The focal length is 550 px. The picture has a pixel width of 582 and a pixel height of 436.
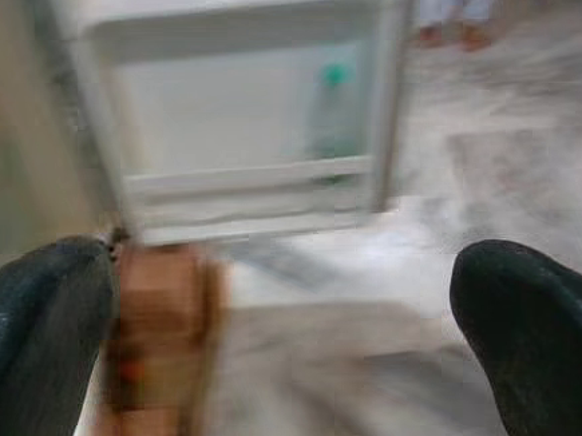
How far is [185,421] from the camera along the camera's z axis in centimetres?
87.7

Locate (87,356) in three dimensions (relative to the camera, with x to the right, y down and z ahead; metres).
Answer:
(-0.034, 0.023, 0.087)

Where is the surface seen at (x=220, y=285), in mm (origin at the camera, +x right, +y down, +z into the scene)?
(-142, 134, 1074)

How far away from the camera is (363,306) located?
3.486 ft

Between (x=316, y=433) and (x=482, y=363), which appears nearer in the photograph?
(x=482, y=363)

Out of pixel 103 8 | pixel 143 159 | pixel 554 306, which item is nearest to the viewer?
pixel 554 306

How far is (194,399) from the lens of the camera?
908 millimetres

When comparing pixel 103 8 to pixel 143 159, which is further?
pixel 143 159

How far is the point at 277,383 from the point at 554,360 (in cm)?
91.4

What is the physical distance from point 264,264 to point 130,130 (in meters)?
0.467

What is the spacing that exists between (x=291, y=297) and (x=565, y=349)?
3.322ft

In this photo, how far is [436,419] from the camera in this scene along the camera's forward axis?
916 mm

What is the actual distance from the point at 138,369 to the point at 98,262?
939 millimetres

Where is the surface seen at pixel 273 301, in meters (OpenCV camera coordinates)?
(-0.036, 0.164, 1.069)

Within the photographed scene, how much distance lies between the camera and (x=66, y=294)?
7.6 cm

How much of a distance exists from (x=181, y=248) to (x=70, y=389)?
87.2 centimetres

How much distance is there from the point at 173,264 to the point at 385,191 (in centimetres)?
36.8

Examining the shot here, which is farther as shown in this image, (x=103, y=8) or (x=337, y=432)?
(x=337, y=432)

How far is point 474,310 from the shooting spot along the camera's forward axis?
0.323 feet

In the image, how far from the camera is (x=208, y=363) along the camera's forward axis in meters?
0.953

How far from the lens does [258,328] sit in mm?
1025

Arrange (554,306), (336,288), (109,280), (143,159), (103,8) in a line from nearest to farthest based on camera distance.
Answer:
1. (554,306)
2. (109,280)
3. (103,8)
4. (143,159)
5. (336,288)

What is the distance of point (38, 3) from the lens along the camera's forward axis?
616 mm
